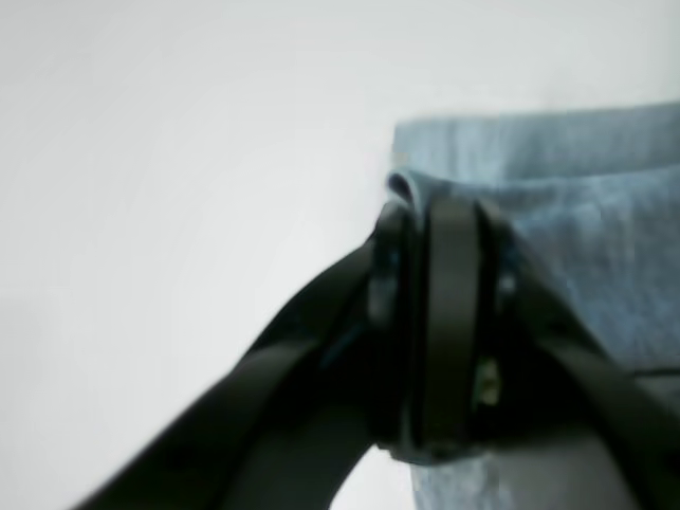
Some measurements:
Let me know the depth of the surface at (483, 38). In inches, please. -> 9.7in or so.
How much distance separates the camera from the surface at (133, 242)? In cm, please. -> About 27.3cm.
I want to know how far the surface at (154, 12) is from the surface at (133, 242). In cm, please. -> roughly 10.8cm
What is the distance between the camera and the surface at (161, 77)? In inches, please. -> It's roughly 11.1in from the lens.
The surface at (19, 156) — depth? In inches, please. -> The surface at (19, 156) sits about 11.6in away.
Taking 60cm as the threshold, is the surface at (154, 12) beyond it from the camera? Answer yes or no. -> no
